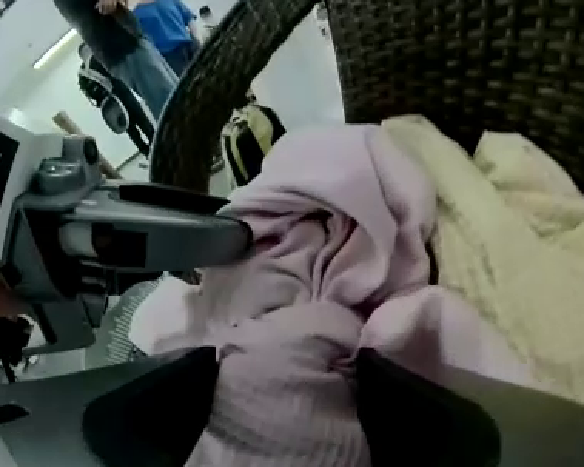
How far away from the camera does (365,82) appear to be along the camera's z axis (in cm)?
18.9

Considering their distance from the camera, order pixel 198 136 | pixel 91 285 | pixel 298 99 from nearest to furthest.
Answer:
1. pixel 91 285
2. pixel 198 136
3. pixel 298 99

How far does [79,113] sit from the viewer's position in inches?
102.34

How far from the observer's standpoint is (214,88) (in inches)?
9.45

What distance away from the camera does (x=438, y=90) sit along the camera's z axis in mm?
147

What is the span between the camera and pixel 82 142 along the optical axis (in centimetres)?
10.9

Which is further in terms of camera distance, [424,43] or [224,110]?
[224,110]

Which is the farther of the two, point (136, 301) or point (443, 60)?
point (136, 301)

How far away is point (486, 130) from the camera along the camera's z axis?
5.22 inches

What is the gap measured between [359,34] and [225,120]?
0.591ft

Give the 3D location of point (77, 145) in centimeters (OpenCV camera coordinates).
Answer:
(-13.0, -5.4, 10.6)

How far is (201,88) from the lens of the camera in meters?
0.24

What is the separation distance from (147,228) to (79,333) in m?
0.09

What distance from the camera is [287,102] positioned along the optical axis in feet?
2.32

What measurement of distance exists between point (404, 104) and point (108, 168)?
11.765 ft

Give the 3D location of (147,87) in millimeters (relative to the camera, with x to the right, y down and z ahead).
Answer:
(-772, -794, 1005)

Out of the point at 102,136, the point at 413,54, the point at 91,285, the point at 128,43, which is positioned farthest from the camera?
the point at 102,136

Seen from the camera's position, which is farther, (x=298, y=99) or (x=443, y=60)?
(x=298, y=99)

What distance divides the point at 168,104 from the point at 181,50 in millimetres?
1977

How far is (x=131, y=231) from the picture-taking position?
4.01 inches

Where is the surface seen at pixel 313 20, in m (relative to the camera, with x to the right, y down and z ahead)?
(0.073, -0.657, 0.573)

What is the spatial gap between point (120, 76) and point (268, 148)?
1015 millimetres
